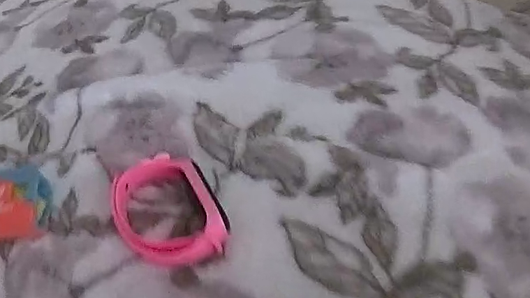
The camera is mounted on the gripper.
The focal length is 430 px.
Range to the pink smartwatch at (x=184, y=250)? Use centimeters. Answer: It's about 19.0 cm away.
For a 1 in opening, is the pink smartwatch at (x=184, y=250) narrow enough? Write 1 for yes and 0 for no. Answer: 0
